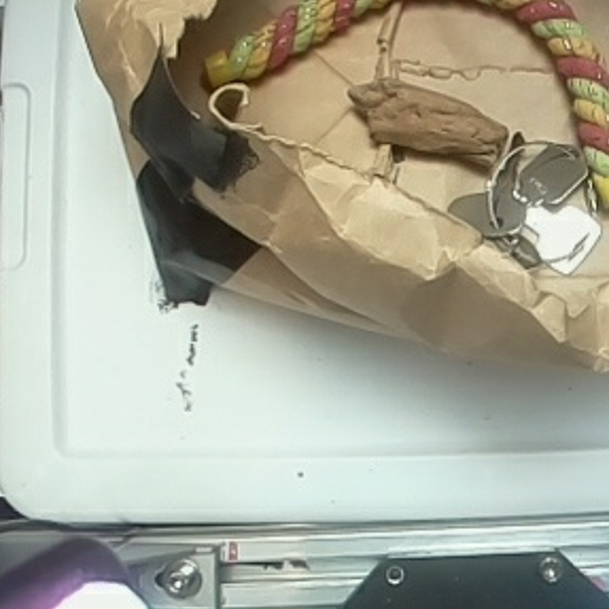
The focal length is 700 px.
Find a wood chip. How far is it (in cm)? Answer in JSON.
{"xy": [429, 122], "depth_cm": 28.3}
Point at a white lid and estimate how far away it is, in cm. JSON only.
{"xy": [480, 421], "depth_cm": 28.9}
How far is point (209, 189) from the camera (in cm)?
19.3
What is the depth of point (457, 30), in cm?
29.2
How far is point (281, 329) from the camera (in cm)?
29.4
